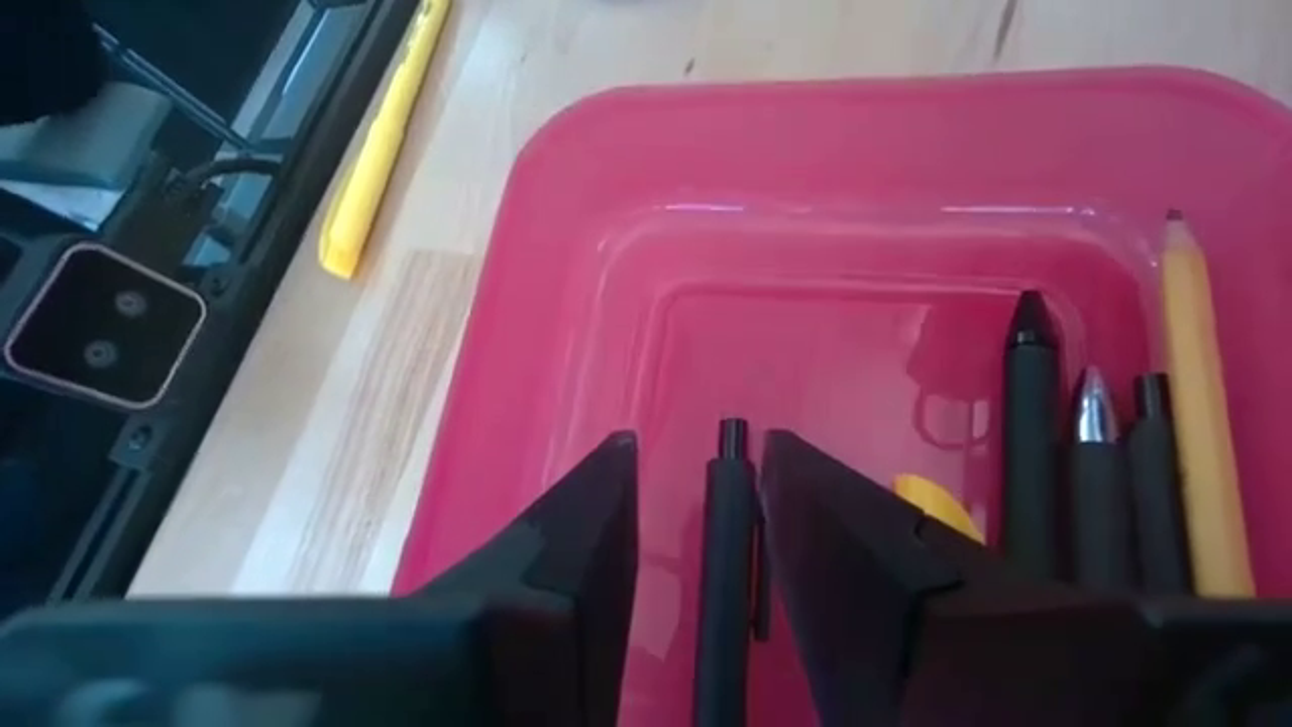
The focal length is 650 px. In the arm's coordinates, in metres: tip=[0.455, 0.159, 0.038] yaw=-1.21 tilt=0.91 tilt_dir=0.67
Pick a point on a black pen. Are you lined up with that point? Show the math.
Black pen: at (729, 530)
Going straight down, the gripper lands at: (735, 504)
Offset right in the picture: about -0.002 m
Offset up in the picture: about -0.005 m
Picture right, in the arm's axes = (cos(yaw), sin(yaw)) = (cos(-1.21), sin(-1.21)) = (0.353, -0.936)
Picture up, in the arm's axes = (-sin(yaw), cos(yaw)) = (0.936, 0.353)
Move = offset right * picture right + offset up * picture up = -0.002 * (0.353, -0.936) + (-0.005) * (0.936, 0.353) = (-0.005, 0.000) m
Goal = tip + move = (0.455, 0.159) + (-0.005, 0.000) = (0.450, 0.159) m
Distance to move = sqrt((-0.005)^2 + 0.000^2) = 0.005 m
Lined up (within 0.02 m)? 0.005 < 0.02, so yes
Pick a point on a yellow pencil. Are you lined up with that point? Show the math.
Yellow pencil: at (1196, 384)
Going straight down, the gripper lands at: (735, 504)
Offset right in the picture: about 0.079 m
Offset up in the picture: about 0.013 m
Picture right, in the arm's axes = (cos(yaw), sin(yaw)) = (cos(-1.21), sin(-1.21)) = (0.353, -0.936)
Picture up, in the arm's axes = (-sin(yaw), cos(yaw)) = (0.936, 0.353)
Move = offset right * picture right + offset up * picture up = 0.079 * (0.353, -0.936) + 0.013 * (0.936, 0.353) = (0.040, -0.069) m
Goal = tip + move = (0.455, 0.159) + (0.040, -0.069) = (0.495, 0.090) m
Distance to move = sqrt(0.040^2 + (-0.069)^2) = 0.080 m
Lined up (within 0.02 m)? 0.080 >= 0.02, so no
